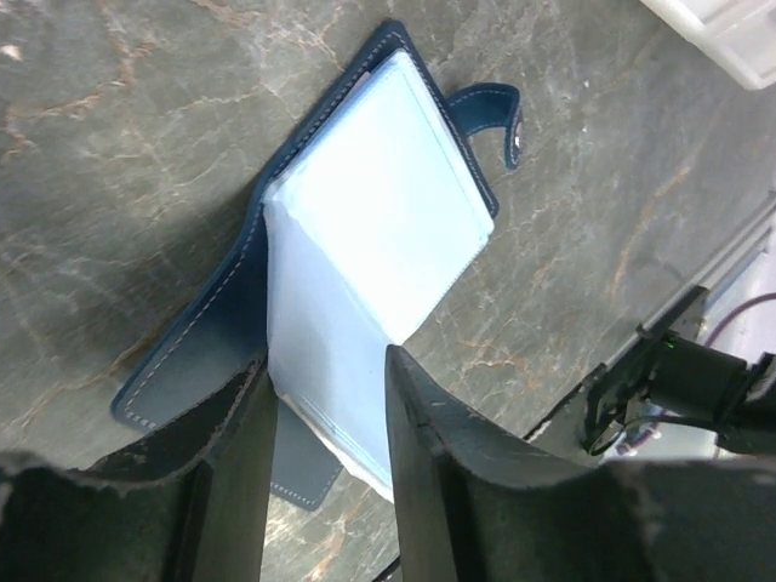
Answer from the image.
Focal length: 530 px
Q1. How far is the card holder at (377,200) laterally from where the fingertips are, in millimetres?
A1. That's 17 mm right.

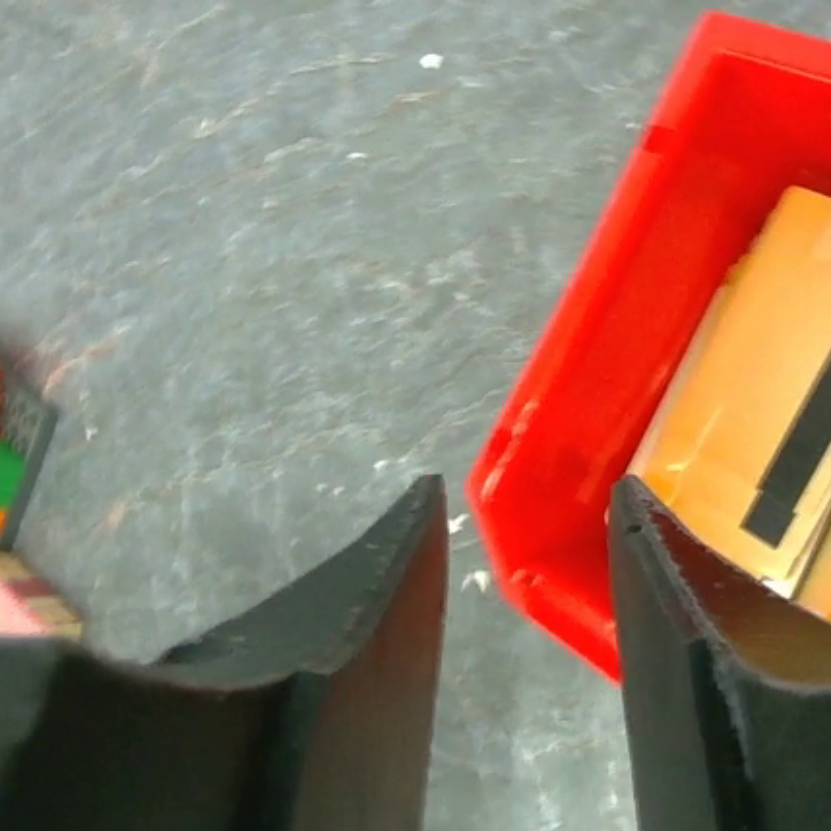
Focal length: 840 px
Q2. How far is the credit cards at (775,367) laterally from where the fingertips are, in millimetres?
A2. That's 72 mm right.

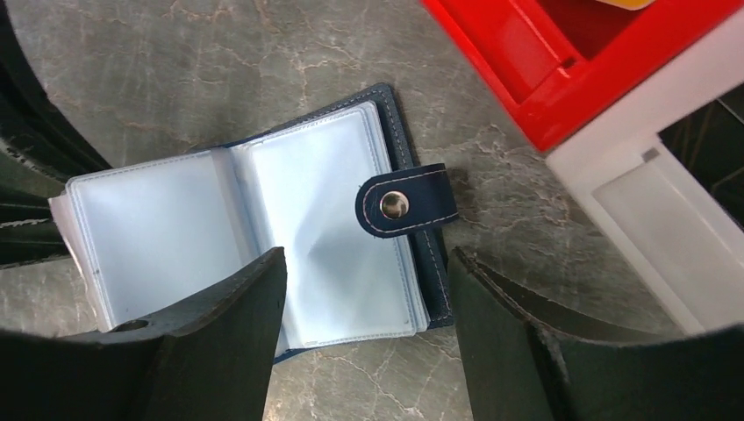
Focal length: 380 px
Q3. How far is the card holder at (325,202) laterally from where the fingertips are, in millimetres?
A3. That's 17 mm left.

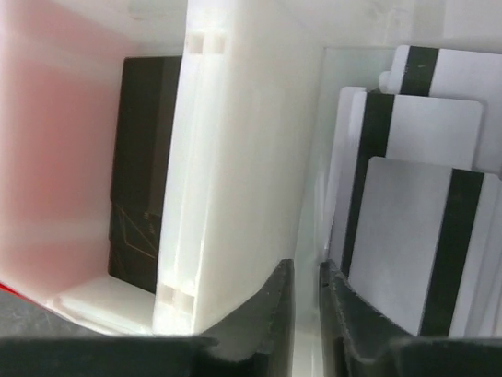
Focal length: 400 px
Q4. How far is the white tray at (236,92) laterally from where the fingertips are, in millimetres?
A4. That's 24 mm left.

